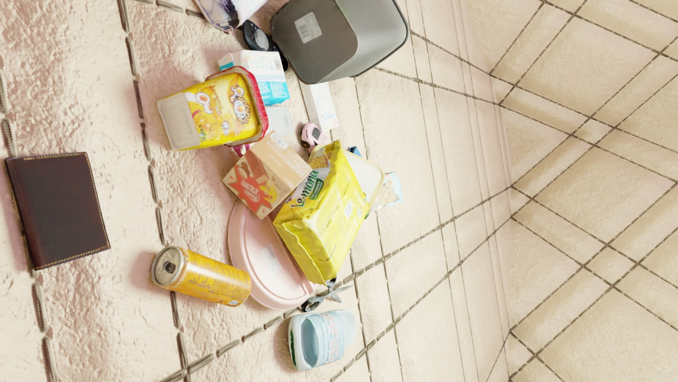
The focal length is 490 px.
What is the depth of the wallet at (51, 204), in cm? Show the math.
Opposite edges: (44, 155), (72, 260)
Actual span ~ 12.2 cm
Apparent span = sqrt((72 - 44)**2 + (260 - 155)**2) = 109 px
Distance from the camera = focal length * actual span / apparent span = 490 * 12.2 / 109 = 54.8 cm
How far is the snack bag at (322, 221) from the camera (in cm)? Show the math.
Opposite edges: (338, 141), (320, 284)
Actual span ~ 26.2 cm
Apparent span = sqrt((338 - 320)**2 + (284 - 141)**2) = 144 px
Distance from the camera = focal length * actual span / apparent span = 490 * 26.2 / 144 = 89.2 cm
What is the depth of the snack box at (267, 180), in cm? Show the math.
Opposite edges: (241, 200), (292, 148)
Actual span ~ 11.9 cm
Apparent span = sqrt((292 - 241)**2 + (200 - 148)**2) = 73 px
Distance from the camera = focal length * actual span / apparent span = 490 * 11.9 / 73 = 79.9 cm
